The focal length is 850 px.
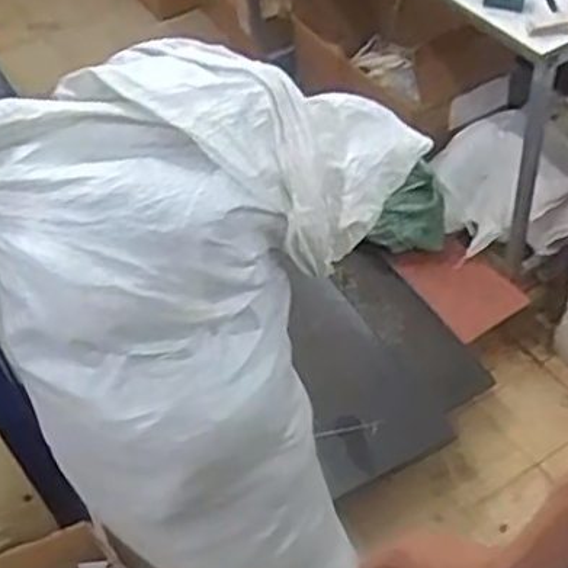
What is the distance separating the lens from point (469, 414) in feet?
5.861

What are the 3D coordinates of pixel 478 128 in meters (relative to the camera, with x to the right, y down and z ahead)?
(0.497, -0.394, 2.165)

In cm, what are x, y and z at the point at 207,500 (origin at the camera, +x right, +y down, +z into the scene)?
(-10.1, 28.6, 110.9)

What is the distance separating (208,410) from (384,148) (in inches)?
14.70

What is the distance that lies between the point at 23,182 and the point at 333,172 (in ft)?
1.126

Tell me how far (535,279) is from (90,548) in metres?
1.229

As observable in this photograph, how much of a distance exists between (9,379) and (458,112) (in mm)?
1402

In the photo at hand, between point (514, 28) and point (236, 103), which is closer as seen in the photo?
point (236, 103)

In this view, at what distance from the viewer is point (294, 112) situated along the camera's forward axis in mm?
957

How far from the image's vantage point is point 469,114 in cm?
215.8

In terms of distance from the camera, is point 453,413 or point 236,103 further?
point 453,413

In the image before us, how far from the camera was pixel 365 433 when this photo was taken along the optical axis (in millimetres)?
1677

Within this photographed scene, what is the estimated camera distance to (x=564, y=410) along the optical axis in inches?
71.95

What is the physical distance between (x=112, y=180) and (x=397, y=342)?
39.98 inches

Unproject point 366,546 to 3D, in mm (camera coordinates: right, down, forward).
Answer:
(157, 497, 1567)

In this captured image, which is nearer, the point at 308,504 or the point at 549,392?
the point at 308,504

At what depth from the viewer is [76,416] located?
1046 mm

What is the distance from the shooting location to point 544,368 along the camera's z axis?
188.8cm

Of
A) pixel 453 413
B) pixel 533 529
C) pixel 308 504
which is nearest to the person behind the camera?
pixel 533 529

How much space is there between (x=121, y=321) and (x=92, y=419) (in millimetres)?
151

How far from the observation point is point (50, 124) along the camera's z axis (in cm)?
96.5

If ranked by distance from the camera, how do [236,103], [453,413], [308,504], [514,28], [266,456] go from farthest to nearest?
[453,413], [514,28], [308,504], [266,456], [236,103]

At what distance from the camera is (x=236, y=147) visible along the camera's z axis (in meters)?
0.933
